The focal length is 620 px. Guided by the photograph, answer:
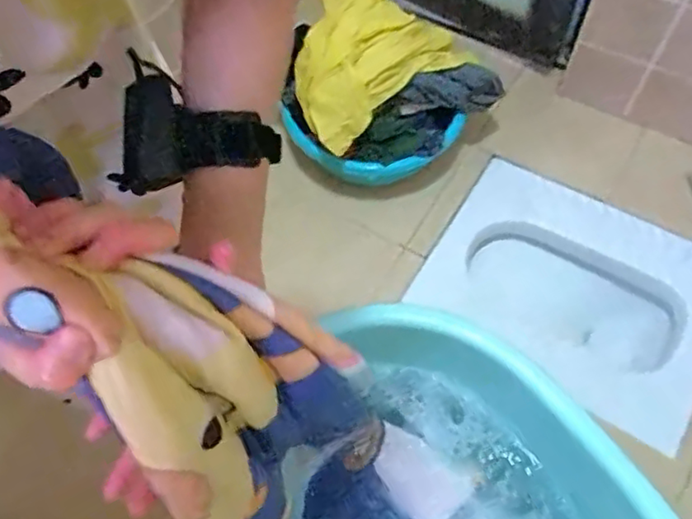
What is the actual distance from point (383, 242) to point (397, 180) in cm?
15.9

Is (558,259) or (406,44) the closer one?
(406,44)

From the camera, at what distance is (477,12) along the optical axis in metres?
1.464

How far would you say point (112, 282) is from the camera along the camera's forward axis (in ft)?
0.931

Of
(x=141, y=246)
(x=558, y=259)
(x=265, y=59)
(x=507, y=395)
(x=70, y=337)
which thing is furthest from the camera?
(x=558, y=259)

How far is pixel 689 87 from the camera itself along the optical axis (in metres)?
1.320

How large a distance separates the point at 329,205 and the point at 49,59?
38.11 inches

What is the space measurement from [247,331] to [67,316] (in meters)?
0.095

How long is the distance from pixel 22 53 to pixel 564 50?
1.340m

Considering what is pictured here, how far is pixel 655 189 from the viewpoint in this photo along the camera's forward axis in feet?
4.459

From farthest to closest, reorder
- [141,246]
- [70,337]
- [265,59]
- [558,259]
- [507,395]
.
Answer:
[558,259]
[507,395]
[265,59]
[141,246]
[70,337]

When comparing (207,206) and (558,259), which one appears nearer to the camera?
(207,206)

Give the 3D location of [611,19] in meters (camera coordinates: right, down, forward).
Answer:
(0.537, -0.491, 1.284)

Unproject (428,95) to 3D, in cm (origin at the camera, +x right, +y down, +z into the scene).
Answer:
(15.9, -32.1, 121.6)

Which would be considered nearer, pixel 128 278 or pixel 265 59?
pixel 128 278

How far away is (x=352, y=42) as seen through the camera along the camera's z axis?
111.3 centimetres

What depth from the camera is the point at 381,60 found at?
1137mm

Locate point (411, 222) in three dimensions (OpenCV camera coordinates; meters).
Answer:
(0.134, -0.079, 1.308)

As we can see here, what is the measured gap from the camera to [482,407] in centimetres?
85.8

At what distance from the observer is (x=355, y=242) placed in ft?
4.131

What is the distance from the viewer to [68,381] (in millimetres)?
272

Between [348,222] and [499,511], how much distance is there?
25.34 inches

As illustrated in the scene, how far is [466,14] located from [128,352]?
4.629 feet
